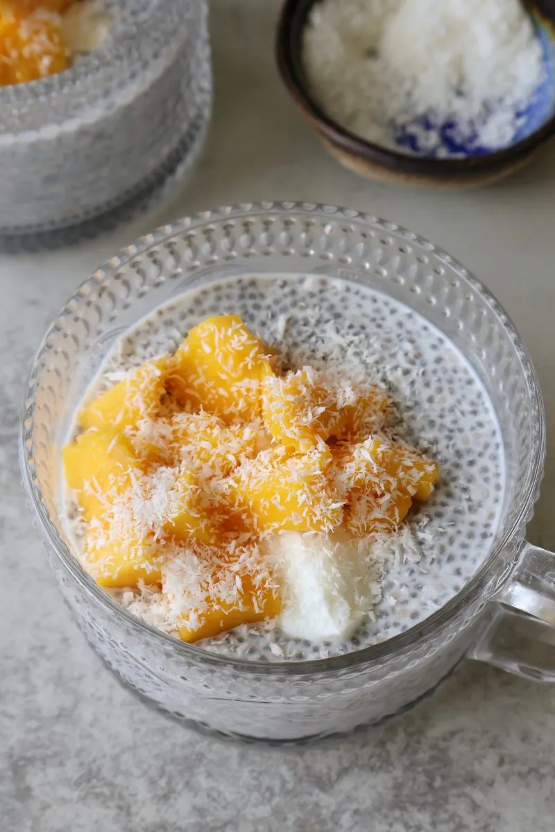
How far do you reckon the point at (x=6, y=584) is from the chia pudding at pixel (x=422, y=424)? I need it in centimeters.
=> 9.0 centimeters.
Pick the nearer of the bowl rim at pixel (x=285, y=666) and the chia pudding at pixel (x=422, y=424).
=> The bowl rim.
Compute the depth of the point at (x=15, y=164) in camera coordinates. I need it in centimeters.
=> 32.7 centimeters.
